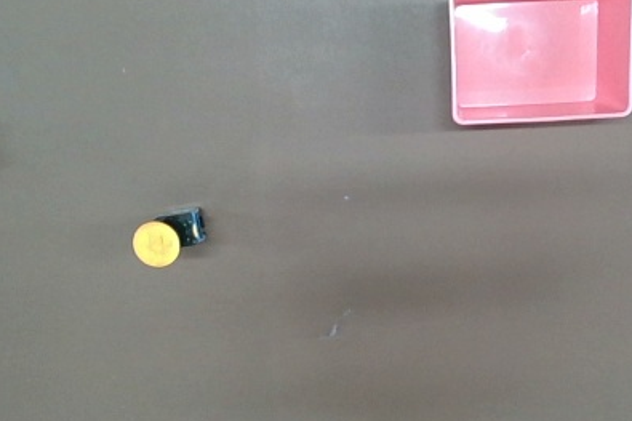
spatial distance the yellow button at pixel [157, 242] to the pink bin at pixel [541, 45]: 37.2 centimetres
